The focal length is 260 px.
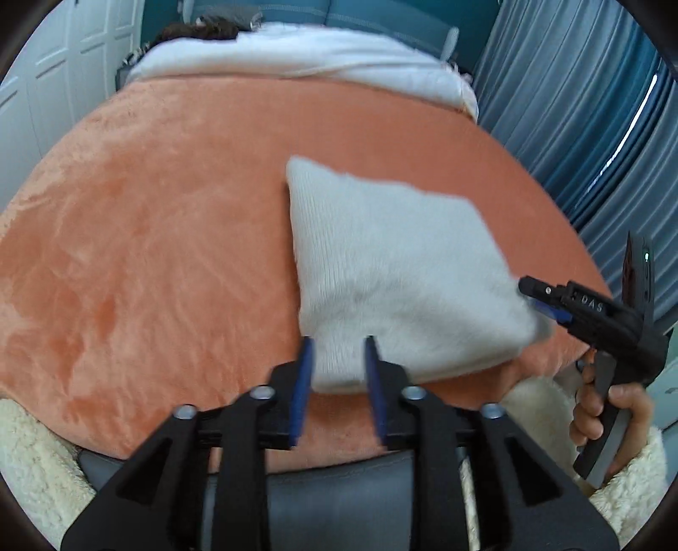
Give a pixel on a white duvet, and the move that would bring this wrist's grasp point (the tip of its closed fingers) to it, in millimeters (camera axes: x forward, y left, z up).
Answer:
[297,59], offset (593, 148, 850)

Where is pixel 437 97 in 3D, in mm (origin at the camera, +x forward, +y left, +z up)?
(1065, -527, 947)

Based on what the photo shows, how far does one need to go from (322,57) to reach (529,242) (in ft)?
3.153

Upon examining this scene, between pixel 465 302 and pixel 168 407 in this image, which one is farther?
pixel 465 302

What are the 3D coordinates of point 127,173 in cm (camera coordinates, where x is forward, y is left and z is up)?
(28.9, 32.9, 16.2)

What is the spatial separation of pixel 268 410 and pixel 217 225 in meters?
0.254

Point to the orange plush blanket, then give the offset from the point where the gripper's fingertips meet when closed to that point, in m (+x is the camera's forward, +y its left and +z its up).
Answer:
[170, 212], offset (0.137, 0.204, 0.114)

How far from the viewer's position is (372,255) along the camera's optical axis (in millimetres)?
221

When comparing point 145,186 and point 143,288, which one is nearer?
point 143,288

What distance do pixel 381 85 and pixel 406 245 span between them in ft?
3.523

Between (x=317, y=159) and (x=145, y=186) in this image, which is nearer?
(x=145, y=186)

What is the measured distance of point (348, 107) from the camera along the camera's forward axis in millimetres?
633

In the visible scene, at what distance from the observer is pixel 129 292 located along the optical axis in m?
0.199

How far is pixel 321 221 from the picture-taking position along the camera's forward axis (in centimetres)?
24.6

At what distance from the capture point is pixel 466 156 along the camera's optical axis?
0.673 metres

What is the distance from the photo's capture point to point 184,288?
0.222m

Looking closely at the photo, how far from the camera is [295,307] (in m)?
0.245

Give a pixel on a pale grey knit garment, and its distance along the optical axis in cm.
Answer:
(403, 271), 21.6 cm

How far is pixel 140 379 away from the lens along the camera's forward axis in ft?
0.535

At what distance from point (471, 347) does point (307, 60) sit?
105.9 cm
